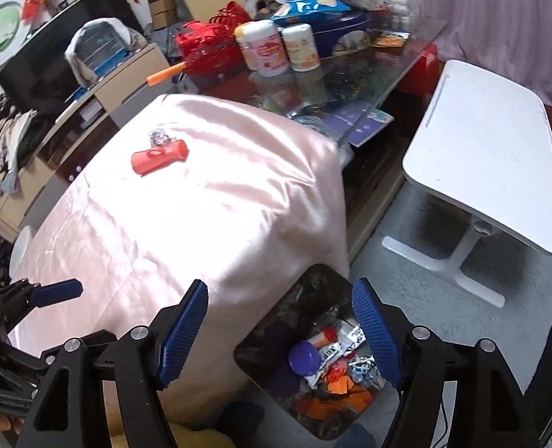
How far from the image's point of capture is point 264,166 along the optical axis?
26.4cm

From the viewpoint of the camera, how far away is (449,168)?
0.335 meters

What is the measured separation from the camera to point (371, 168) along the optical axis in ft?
1.486

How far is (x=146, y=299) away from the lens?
8.76 inches

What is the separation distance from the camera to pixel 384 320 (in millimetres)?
81

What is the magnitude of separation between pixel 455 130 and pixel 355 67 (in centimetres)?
22.7

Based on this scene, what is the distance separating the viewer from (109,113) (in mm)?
1180

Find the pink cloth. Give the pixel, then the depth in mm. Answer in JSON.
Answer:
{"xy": [205, 213], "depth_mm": 257}

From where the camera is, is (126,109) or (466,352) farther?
(126,109)

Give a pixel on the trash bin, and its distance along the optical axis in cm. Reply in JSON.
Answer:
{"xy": [319, 278], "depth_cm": 37.5}

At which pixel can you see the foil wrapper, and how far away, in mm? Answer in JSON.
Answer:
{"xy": [159, 137], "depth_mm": 337}

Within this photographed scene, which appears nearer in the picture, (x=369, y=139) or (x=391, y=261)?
(x=369, y=139)

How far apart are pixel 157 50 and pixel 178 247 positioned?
5.101 ft

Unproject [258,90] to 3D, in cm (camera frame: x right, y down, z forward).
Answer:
(-3.0, -23.2, 39.1)

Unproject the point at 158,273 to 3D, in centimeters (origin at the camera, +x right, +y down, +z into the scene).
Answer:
(-12.1, 5.1, 23.5)

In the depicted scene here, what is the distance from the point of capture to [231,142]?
30.8 centimetres

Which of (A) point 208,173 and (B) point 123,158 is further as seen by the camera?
(B) point 123,158

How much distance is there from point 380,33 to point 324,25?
19.6 centimetres

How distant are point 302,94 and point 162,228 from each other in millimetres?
275

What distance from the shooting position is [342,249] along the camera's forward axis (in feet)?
1.188
